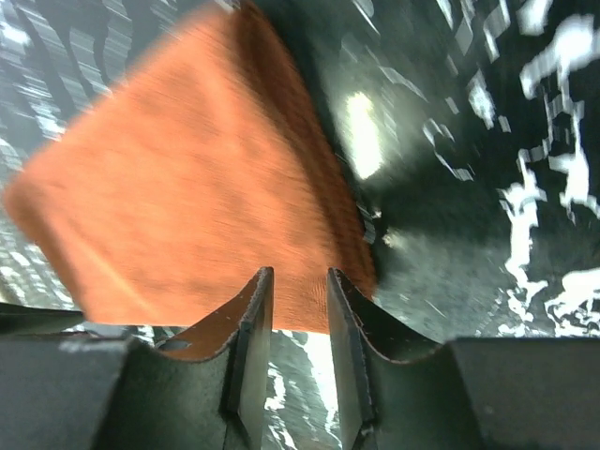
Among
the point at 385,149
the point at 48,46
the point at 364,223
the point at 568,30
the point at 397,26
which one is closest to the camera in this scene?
the point at 568,30

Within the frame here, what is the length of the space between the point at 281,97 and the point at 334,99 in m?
0.021

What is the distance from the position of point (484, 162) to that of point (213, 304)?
172 mm

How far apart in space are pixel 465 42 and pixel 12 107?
0.325 meters

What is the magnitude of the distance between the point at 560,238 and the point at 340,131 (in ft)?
0.293

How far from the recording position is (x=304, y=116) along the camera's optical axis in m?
0.149

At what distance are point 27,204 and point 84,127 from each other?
5.26 inches

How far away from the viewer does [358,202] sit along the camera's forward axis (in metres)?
0.162

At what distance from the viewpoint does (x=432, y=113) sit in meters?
0.130

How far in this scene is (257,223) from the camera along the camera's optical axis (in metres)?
0.176

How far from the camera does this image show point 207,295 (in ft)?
0.749

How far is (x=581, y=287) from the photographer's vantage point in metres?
0.130

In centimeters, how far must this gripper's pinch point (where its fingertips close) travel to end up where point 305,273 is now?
2.2

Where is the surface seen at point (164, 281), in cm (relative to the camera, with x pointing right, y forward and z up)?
(-9.6, 25.2, -3.6)

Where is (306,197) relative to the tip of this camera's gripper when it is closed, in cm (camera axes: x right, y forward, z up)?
(0.3, 0.5, 3.3)

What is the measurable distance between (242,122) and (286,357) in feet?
0.516

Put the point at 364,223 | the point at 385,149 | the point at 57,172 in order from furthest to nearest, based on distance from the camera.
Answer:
the point at 57,172, the point at 364,223, the point at 385,149

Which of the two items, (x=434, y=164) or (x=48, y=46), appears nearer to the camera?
(x=434, y=164)

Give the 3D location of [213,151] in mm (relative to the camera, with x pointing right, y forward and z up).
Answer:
(-41, 167, 35)

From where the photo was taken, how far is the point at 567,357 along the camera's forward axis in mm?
33

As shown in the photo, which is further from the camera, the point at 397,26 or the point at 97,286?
the point at 97,286

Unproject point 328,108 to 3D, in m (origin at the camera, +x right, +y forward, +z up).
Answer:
(0.010, 0.149, 0.049)

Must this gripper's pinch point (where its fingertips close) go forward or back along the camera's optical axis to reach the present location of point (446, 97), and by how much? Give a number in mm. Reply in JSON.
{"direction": "back", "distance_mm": 24}

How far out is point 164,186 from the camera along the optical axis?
0.201m

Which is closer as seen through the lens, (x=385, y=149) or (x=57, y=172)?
(x=385, y=149)

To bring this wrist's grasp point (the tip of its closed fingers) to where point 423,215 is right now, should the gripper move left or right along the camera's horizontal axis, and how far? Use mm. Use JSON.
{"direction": "right", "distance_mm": 50}

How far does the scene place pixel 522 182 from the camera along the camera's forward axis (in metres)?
0.125
